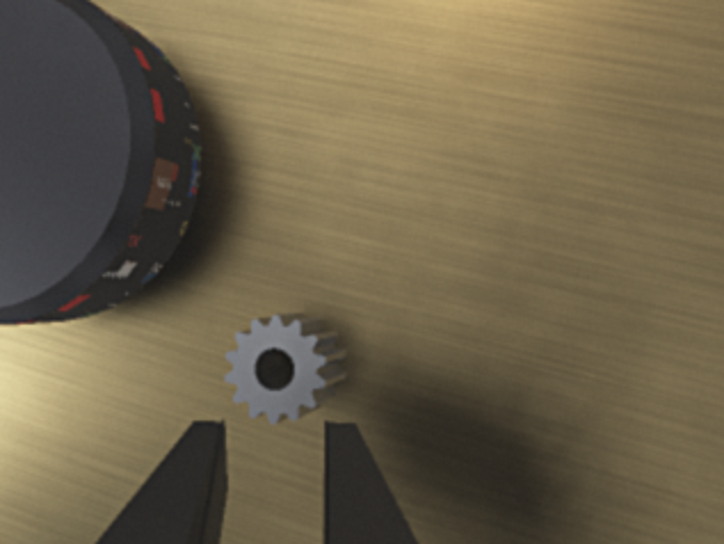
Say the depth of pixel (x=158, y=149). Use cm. 18.8
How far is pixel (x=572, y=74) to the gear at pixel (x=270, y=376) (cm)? 10.2
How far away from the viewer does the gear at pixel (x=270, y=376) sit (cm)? 20.0
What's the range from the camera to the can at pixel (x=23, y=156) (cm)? 18.8
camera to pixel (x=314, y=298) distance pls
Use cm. 20.9
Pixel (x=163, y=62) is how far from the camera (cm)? 20.5
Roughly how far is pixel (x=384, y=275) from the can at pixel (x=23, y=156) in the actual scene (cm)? 9.0
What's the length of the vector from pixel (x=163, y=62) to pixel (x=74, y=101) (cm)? 2.9
